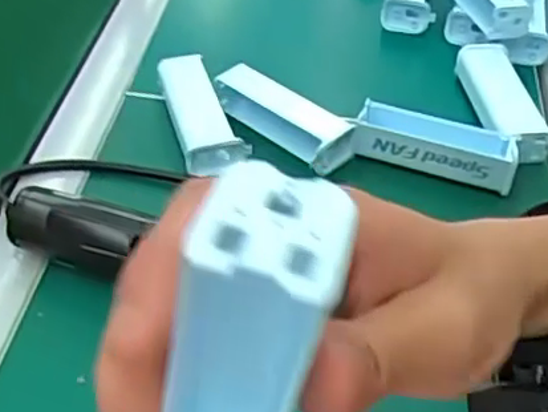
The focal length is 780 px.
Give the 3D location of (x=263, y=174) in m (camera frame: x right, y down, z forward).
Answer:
(-0.002, -0.006, 0.147)

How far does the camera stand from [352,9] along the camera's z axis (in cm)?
86.7

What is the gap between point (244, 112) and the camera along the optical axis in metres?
0.531

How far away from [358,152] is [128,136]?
0.561ft

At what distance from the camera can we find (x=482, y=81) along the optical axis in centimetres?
57.6

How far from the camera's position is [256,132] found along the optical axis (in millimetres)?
540

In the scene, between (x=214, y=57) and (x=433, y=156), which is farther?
(x=214, y=57)

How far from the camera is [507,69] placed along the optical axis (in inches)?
22.30

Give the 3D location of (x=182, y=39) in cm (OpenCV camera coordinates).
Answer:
(-10.6, -19.3, 89.7)

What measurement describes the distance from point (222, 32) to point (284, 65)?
82mm

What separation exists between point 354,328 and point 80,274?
0.280 meters

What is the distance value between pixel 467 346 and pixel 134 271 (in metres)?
0.086

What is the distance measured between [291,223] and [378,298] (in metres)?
0.055

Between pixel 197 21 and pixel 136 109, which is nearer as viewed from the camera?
pixel 136 109

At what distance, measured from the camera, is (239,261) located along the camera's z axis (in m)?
0.127

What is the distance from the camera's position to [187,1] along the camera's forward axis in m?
0.867

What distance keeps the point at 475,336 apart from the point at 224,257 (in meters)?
0.087

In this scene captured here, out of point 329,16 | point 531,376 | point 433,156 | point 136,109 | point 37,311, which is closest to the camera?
point 531,376

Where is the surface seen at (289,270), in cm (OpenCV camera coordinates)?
(0.3, 1.1, 12.8)

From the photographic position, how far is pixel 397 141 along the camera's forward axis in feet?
1.618

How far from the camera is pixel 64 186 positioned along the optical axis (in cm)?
49.5

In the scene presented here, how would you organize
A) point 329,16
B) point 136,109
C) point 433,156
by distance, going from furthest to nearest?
point 329,16 → point 136,109 → point 433,156
